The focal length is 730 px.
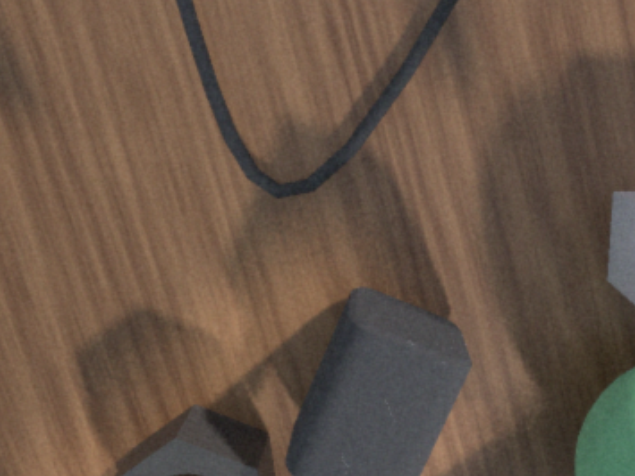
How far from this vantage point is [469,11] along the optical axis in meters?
0.15

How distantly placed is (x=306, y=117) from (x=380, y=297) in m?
0.04

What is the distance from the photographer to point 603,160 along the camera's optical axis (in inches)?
6.12

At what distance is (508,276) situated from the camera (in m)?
0.16

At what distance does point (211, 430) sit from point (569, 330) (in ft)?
0.28

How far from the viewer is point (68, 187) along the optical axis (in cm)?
16.7

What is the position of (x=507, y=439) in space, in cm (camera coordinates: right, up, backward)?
(4.5, -4.8, -17.1)

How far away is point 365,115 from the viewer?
0.16 meters

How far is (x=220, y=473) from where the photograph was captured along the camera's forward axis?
160 millimetres

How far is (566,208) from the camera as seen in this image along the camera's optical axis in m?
0.16

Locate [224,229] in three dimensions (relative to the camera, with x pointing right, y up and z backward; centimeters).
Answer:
(-2.0, 0.2, -16.6)

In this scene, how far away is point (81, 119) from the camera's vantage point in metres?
0.16
